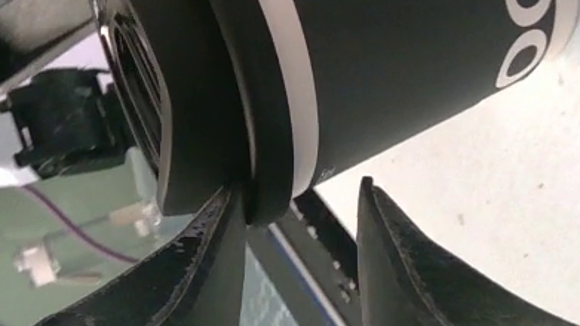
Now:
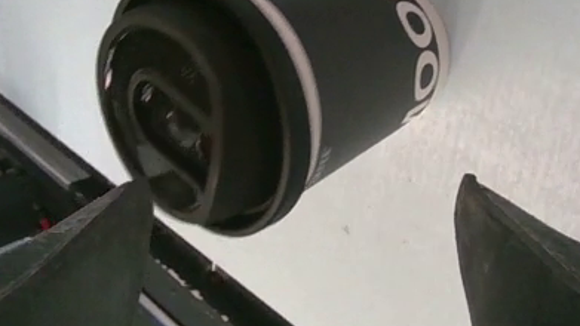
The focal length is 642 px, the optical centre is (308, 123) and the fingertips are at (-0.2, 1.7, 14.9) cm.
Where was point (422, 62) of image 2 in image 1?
[518, 47]
